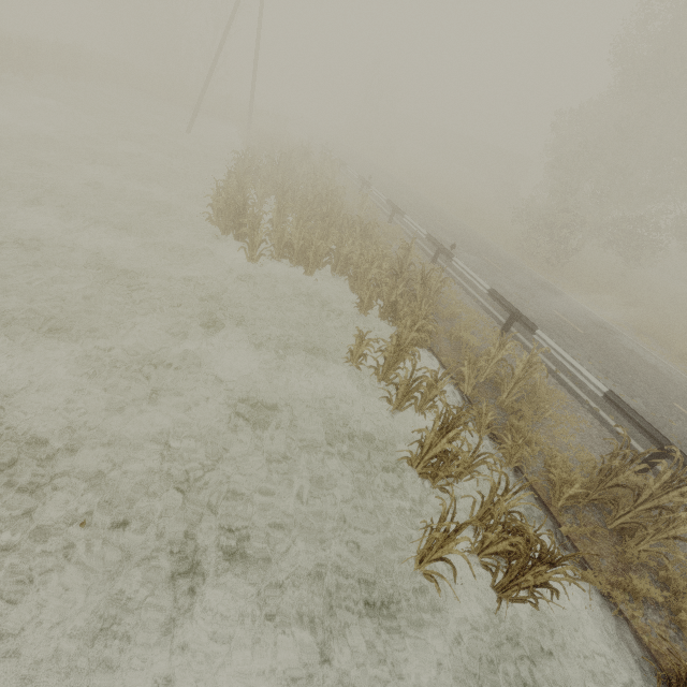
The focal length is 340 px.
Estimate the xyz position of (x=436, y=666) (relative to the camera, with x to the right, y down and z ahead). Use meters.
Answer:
(1.17, 4.06, 4.32)

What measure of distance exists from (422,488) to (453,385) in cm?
320

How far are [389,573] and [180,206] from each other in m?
13.9

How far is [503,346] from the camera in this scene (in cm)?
819

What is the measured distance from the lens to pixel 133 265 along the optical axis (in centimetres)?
928

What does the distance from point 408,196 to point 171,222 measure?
1836cm

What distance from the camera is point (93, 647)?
3594 millimetres

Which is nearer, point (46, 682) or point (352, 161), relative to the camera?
point (46, 682)

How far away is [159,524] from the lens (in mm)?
4672

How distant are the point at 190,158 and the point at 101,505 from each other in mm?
19474

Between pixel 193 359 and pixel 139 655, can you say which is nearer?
pixel 139 655

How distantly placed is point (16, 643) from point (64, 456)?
2196mm

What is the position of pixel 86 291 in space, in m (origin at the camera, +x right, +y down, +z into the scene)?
(-5.93, -1.20, 7.92)

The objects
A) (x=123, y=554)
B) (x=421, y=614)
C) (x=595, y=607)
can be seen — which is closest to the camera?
(x=123, y=554)

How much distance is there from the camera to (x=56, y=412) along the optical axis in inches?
215

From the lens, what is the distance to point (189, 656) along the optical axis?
3.75 meters

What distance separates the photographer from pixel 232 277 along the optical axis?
10320mm

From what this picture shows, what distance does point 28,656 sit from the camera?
3.42 meters

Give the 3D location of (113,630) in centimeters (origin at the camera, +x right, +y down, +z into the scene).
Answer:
(-250, 312, 374)

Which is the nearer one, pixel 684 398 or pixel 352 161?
pixel 684 398

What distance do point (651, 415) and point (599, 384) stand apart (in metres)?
2.39

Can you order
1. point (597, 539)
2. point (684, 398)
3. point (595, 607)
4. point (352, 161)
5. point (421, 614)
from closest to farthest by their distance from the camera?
point (421, 614) → point (595, 607) → point (597, 539) → point (684, 398) → point (352, 161)

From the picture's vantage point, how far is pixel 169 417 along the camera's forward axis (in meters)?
6.02
